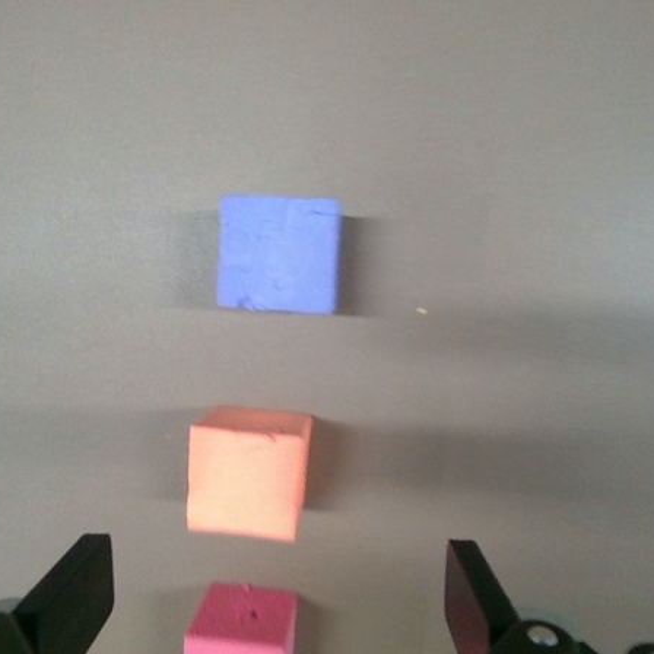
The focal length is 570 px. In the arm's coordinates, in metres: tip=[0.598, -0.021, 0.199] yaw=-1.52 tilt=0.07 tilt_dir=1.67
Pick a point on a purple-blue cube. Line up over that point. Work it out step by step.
Purple-blue cube: at (279, 256)
Where the gripper would land: (323, 424)
Gap right in the picture ≈ -0.017 m
Gap up in the picture ≈ 0.102 m
Picture right, in the arm's axes = (cos(yaw), sin(yaw)) = (cos(-1.52), sin(-1.52)) = (0.051, -0.999)
Picture up, in the arm's axes = (-sin(yaw), cos(yaw)) = (0.999, 0.051)
Move = gap right × picture right + gap up × picture up = -0.017 × (0.051, -0.999) + 0.102 × (0.999, 0.051) = (0.101, 0.022) m
New position = tip + move = (0.598, -0.021) + (0.101, 0.022) = (0.699, 0.001) m
Length of the move = √(0.101² + 0.022²) = 0.103 m
Already lined up (within 0.02 m)? 0.103 ≥ 0.02, so no
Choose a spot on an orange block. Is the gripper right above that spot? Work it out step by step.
Orange block: at (250, 470)
Where the gripper would land: (323, 424)
Gap right in the picture ≈ -0.037 m
Gap up in the picture ≈ -0.014 m
Picture right, in the arm's axes = (cos(yaw), sin(yaw)) = (cos(-1.52), sin(-1.52)) = (0.051, -0.999)
Picture up, in the arm's axes = (-sin(yaw), cos(yaw)) = (0.999, 0.051)
Move = gap right × picture right + gap up × picture up = -0.037 × (0.051, -0.999) + (-0.014) × (0.999, 0.051) = (-0.016, 0.036) m
New position = tip + move = (0.598, -0.021) + (-0.016, 0.036) = (0.582, 0.015) m
Length of the move = √((-0.016)² + 0.036²) = 0.039 m
Lined up (within 0.02 m)? 0.039 ≥ 0.02, so no
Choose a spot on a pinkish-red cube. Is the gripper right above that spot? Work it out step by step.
Pinkish-red cube: at (241, 643)
Where the gripper would land: (323, 424)
Gap right in the picture ≈ -0.046 m
Gap up in the picture ≈ -0.119 m
Picture right, in the arm's axes = (cos(yaw), sin(yaw)) = (cos(-1.52), sin(-1.52)) = (0.051, -0.999)
Picture up, in the arm's axes = (-sin(yaw), cos(yaw)) = (0.999, 0.051)
Move = gap right × picture right + gap up × picture up = -0.046 × (0.051, -0.999) + (-0.119) × (0.999, 0.051) = (-0.121, 0.040) m
New position = tip + move = (0.598, -0.021) + (-0.121, 0.040) = (0.477, 0.019) m
Length of the move = √((-0.121)² + 0.040²) = 0.127 m
Lined up (within 0.02 m)? 0.127 ≥ 0.02, so no
